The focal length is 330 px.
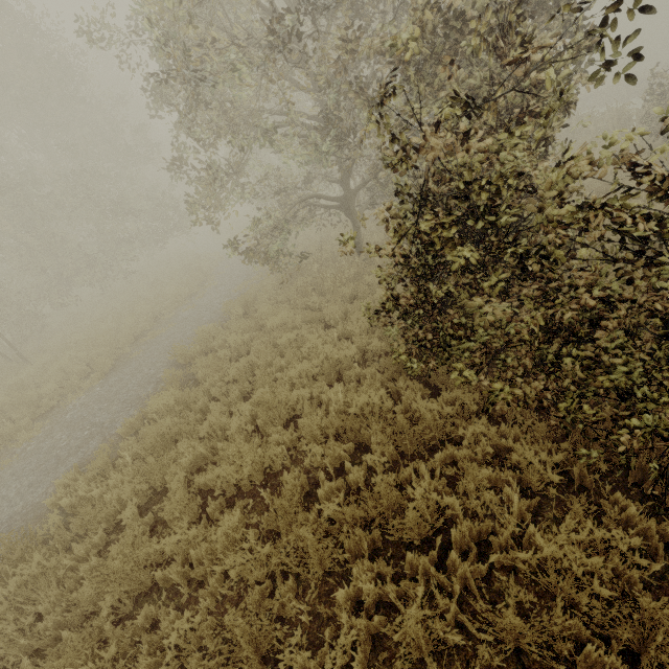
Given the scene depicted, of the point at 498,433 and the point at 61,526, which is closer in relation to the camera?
the point at 498,433

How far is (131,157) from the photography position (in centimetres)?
2112

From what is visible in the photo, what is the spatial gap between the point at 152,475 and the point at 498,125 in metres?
6.98

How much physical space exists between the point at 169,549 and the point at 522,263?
5096 millimetres

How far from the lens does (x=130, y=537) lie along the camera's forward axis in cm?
438

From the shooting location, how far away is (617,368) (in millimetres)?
2797

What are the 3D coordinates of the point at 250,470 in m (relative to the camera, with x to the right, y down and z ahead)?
(-1.22, 1.98, 4.87)

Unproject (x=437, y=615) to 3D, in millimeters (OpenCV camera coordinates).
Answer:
(908, 2476, 2951)

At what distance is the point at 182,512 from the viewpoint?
4621 millimetres

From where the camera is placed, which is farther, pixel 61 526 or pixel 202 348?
pixel 202 348

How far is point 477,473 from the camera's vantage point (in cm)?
391

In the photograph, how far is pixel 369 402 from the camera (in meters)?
5.60

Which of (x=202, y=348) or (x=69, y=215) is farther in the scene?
(x=69, y=215)

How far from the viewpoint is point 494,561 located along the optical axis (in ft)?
11.0

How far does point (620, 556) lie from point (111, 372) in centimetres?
1218

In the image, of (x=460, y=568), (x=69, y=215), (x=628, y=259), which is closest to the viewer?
(x=628, y=259)

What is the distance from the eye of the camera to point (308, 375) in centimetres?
669

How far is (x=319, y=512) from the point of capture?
4.46m

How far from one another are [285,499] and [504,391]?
2908 mm

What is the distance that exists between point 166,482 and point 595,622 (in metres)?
5.79

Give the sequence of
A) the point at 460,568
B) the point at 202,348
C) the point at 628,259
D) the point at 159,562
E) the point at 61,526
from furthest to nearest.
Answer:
the point at 202,348 → the point at 61,526 → the point at 159,562 → the point at 460,568 → the point at 628,259

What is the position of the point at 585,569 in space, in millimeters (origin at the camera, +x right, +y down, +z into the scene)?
(2239, 2090, 2979)

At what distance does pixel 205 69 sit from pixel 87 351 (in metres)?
10.1
